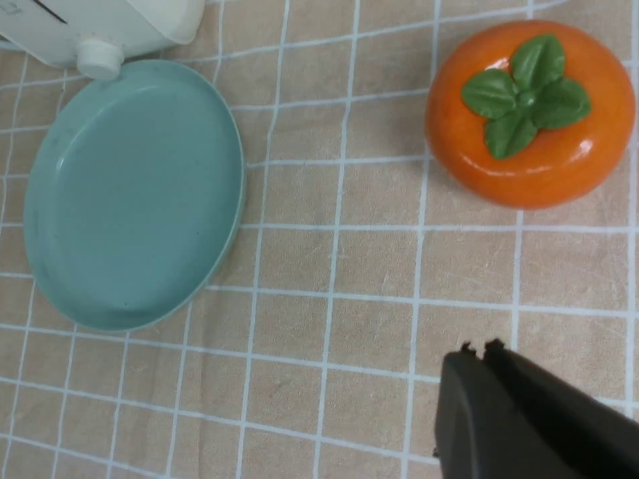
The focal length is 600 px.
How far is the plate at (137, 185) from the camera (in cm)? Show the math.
Actual size ~ 18.9 cm
Edge pixels: (134, 62), (134, 328)
Size in the image = 328 - 62 = 266 px
Depth = focal length * actual size / size in the image = 600 * 18.9 / 266 = 42.6 cm
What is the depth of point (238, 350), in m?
0.377
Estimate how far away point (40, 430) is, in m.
0.445
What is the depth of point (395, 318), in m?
0.333
